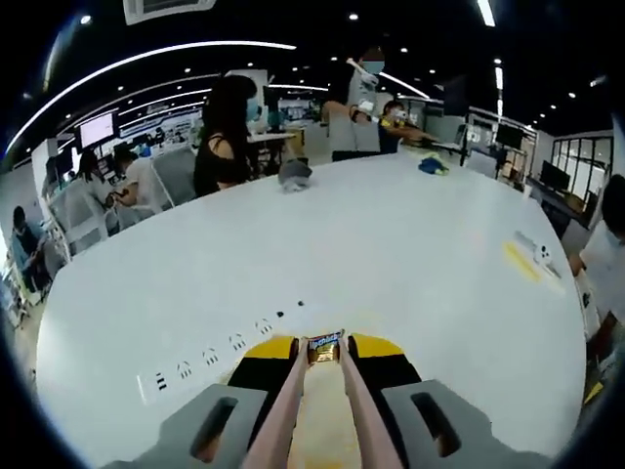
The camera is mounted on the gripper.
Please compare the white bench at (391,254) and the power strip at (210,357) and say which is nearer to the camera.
The power strip.

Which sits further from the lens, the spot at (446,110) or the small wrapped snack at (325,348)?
The spot at (446,110).

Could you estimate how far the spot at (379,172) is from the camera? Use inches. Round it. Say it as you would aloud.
Thirty-four inches.

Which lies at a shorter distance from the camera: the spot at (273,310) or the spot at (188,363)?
The spot at (188,363).

